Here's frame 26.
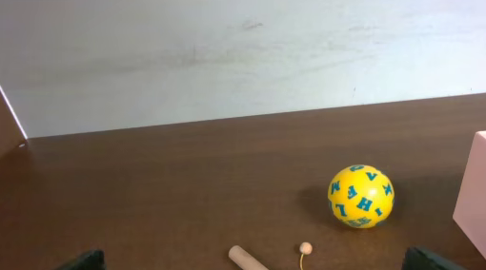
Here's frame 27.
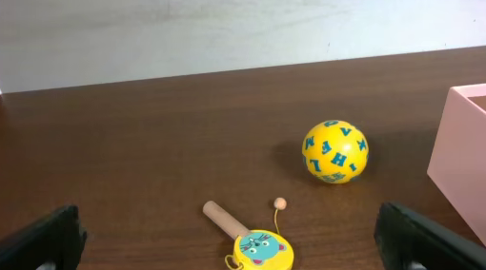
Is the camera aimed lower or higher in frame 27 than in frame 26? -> lower
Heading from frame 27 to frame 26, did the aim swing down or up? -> up
